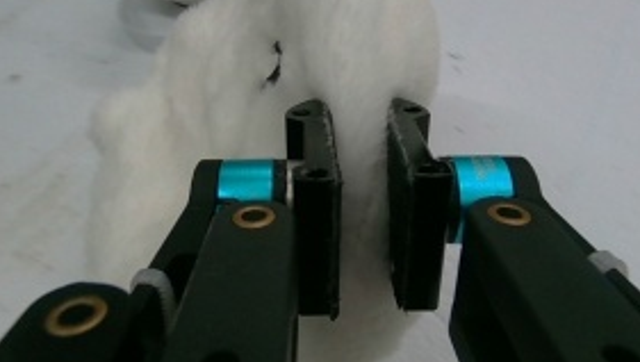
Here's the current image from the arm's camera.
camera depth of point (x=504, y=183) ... 88 millimetres.
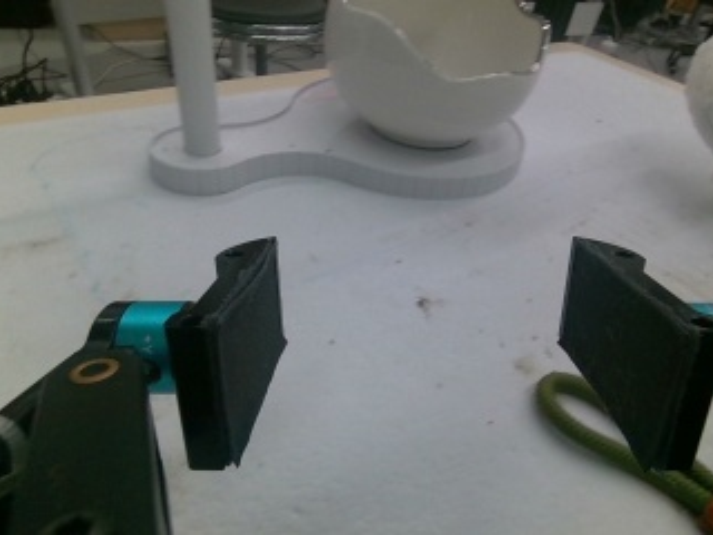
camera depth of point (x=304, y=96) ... 357 millimetres.
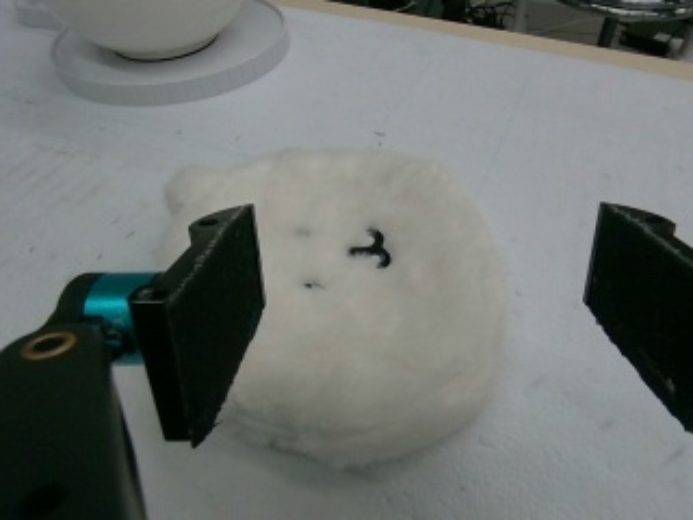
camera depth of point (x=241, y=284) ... 103 millimetres.
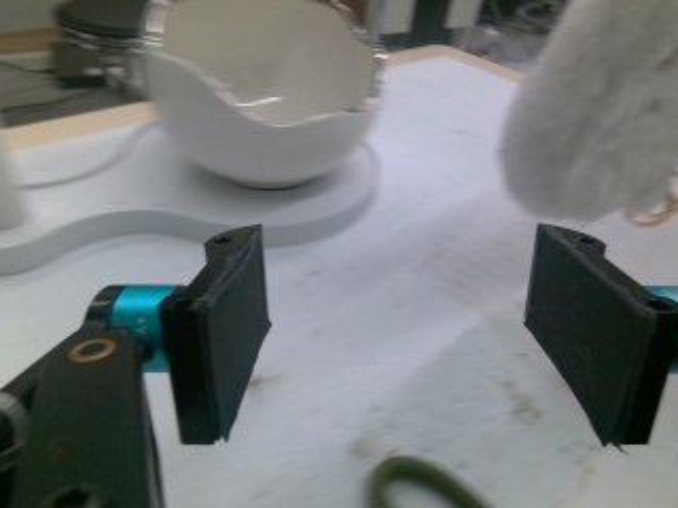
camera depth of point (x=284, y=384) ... 194 millimetres.
